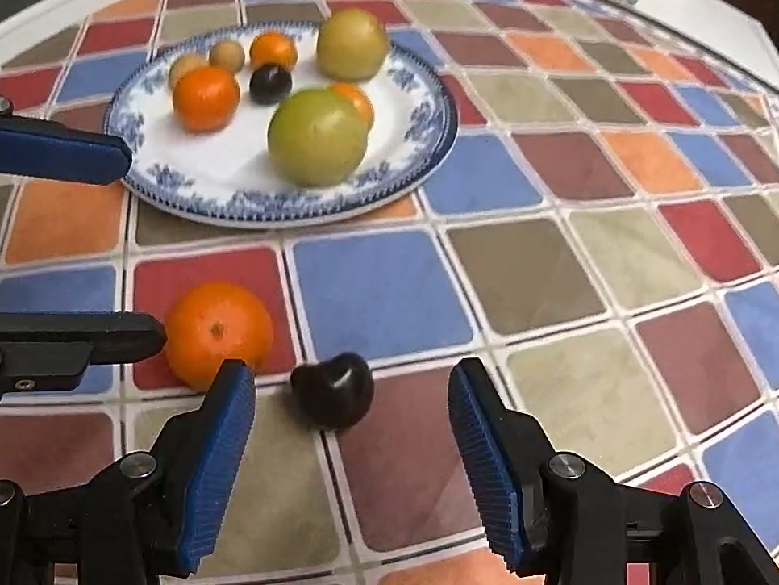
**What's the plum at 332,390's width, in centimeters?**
Best guess: 2.9 centimeters.

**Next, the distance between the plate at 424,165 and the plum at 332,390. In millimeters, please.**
roughly 137 millimeters

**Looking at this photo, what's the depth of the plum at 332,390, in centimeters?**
Estimated at 16.4 centimeters.

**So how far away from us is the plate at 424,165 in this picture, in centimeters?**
Roughly 25.7 centimeters from the viewpoint.

